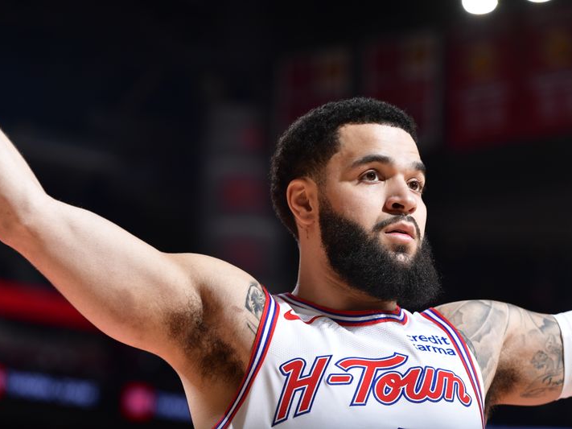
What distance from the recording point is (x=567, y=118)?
50.5 ft

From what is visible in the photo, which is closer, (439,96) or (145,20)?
(439,96)

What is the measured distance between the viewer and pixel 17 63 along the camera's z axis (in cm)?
2145

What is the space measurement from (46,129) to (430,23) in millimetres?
5818

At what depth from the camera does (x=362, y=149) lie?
17.9 ft

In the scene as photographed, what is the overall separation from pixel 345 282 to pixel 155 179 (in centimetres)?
1827

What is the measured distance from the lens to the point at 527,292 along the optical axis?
19736 mm

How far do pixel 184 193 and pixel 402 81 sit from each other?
595 centimetres

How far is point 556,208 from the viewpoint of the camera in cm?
2257

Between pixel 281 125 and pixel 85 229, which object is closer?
pixel 85 229

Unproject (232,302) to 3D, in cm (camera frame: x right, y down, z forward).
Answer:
(-15, 25, 486)

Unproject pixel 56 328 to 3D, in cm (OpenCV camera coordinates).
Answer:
(-247, 123, 1867)

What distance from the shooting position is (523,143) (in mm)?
16843

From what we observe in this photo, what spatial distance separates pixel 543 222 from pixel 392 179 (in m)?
17.7

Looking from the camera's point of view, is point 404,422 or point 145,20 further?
point 145,20

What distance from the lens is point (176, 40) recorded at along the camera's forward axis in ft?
73.1

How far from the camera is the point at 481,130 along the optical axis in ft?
54.7

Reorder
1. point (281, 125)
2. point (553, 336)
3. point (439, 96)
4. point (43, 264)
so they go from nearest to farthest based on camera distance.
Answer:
point (43, 264) < point (553, 336) < point (439, 96) < point (281, 125)

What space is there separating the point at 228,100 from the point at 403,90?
505cm

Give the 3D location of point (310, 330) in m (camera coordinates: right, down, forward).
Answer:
(0.07, 0.34, 5.04)

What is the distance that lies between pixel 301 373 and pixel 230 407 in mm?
216

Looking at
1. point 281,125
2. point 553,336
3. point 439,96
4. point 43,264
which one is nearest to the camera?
point 43,264

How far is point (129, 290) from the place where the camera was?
4455 millimetres
